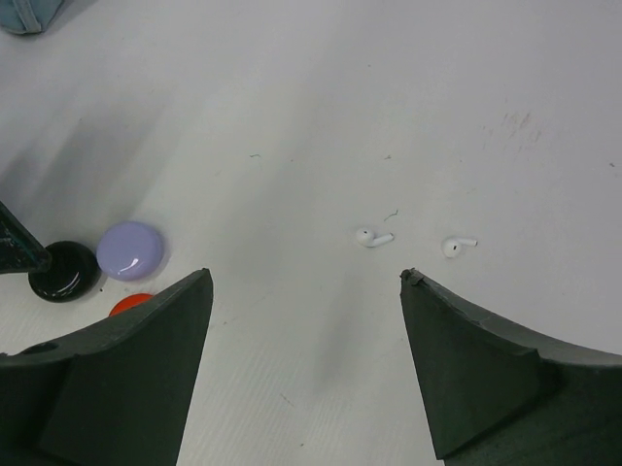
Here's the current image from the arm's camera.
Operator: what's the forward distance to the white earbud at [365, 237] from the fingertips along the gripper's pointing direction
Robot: 12.2 cm.
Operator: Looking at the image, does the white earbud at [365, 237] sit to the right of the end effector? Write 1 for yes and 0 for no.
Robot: 1
